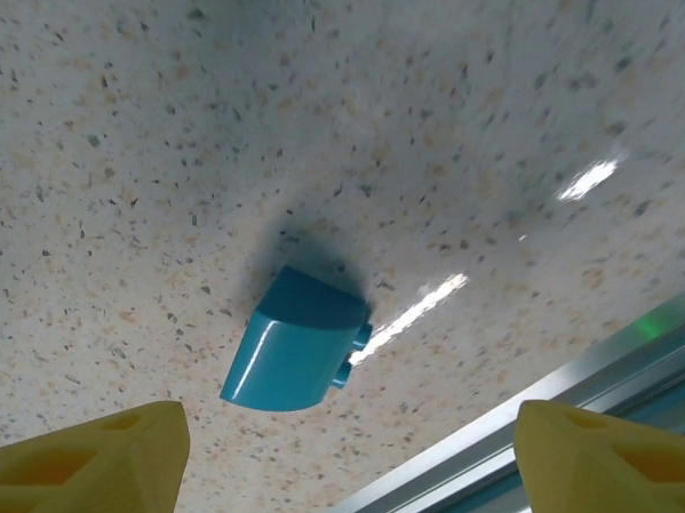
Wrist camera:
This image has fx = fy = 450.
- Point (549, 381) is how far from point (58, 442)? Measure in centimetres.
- Roughly 13.9 centimetres.
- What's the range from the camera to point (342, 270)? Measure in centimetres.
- Roughly 14.1 centimetres.
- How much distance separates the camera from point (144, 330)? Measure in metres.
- Roughly 0.160 metres.
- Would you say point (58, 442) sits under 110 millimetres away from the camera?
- Yep.
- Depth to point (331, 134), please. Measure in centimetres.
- Roughly 12.7 centimetres.
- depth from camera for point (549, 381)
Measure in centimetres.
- Roughly 14.8 centimetres.
